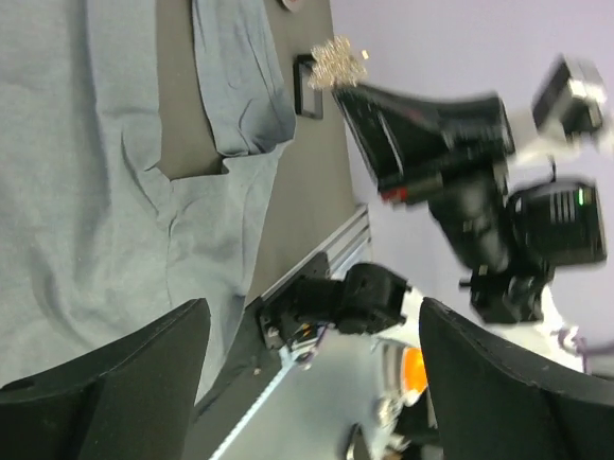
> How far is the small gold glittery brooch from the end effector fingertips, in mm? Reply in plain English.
From the end effector fingertips to the small gold glittery brooch it is 207 mm.
